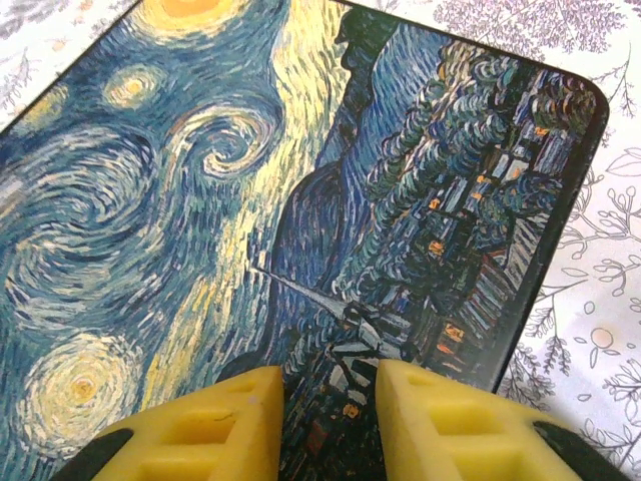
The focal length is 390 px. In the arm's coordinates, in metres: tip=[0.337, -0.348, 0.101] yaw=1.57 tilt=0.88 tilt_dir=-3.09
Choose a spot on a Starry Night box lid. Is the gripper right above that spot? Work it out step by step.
Starry Night box lid: at (200, 180)
Going straight down, the gripper lands at: (332, 385)
Gap right in the picture ≈ -0.040 m
Gap up in the picture ≈ 0.061 m
Picture right, in the arm's axes = (cos(yaw), sin(yaw)) = (cos(1.57), sin(1.57)) = (0.001, 1.000)
Picture up, in the arm's axes = (-sin(yaw), cos(yaw)) = (-1.000, 0.001)
Move = gap right × picture right + gap up × picture up = -0.040 × (0.001, 1.000) + 0.061 × (-1.000, 0.001) = (-0.061, -0.040) m
Target = tip + move = (0.337, -0.348) + (-0.061, -0.040) = (0.276, -0.388) m
Length of the move = √((-0.061)² + (-0.040)²) = 0.073 m
Lined up (within 0.02 m)? 0.073 ≥ 0.02, so no
